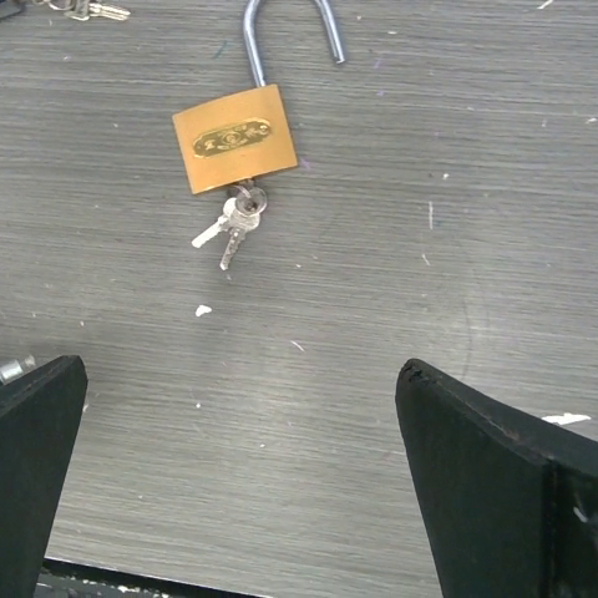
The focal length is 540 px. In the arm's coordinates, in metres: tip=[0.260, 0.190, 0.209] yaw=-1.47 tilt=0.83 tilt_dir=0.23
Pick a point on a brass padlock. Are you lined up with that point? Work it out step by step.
Brass padlock: pixel (232, 131)
Where the gripper would land, going straight down: (283, 317)
Error right in the picture ~ -0.030 m
Error up in the picture ~ 0.112 m
Picture right, in the arm's axes = (cos(yaw), sin(yaw)) = (cos(-1.47), sin(-1.47)) = (0.101, -0.995)
Picture up, in the arm's axes = (-sin(yaw), cos(yaw)) = (0.995, 0.101)
Move = error right * picture right + error up * picture up = -0.030 * (0.101, -0.995) + 0.112 * (0.995, 0.101) = (0.108, 0.041) m
New position = tip + move = (0.260, 0.190) + (0.108, 0.041) = (0.368, 0.231) m
Distance to move = sqrt(0.108**2 + 0.041**2) = 0.116 m
Lined up (within 0.02 m)? 0.116 >= 0.02, so no
